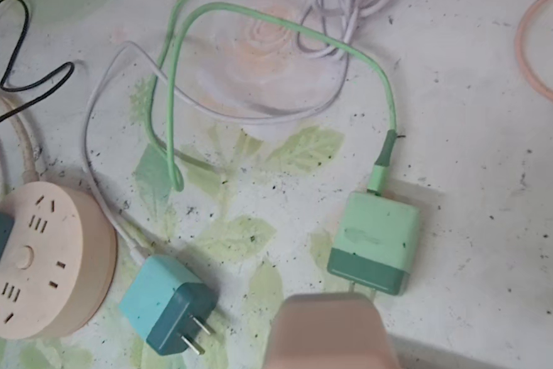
Operator: With an aperture of 3 inches, is the gripper wide enough for the plug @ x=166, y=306? Yes or no?
Robot: Yes.
Operator: Which direction must the plug be moved, horizontally, to be centred in the photograph?
Robot: right
